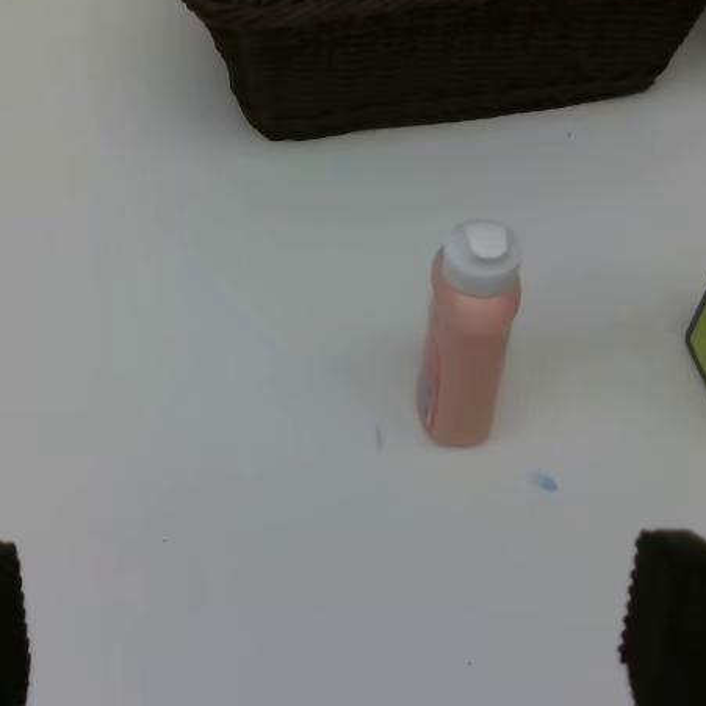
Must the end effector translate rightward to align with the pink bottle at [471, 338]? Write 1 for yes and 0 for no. 1
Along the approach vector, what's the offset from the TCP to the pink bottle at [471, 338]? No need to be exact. 23 cm forward.
